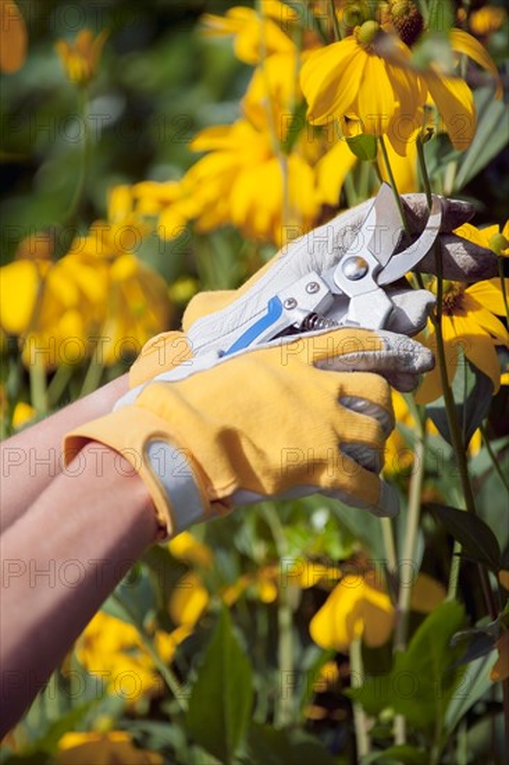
Compute the norm of the vector from the yellow gardening glove at pixel [299, 262] to the green leaf at pixel [420, 673]. I need it in m. No need to be exact. Format: JSON
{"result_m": 0.3}

Please report the distance between the lens and the yellow flower at pixel [390, 86]. I need it in m. No need to be exact. Format: JSON
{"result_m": 1.2}

Quick check: how far is the surface at [455, 251] from the green stem at pixel [456, 430] (m)? No need to be exact. Format: JSON
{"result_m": 0.1}

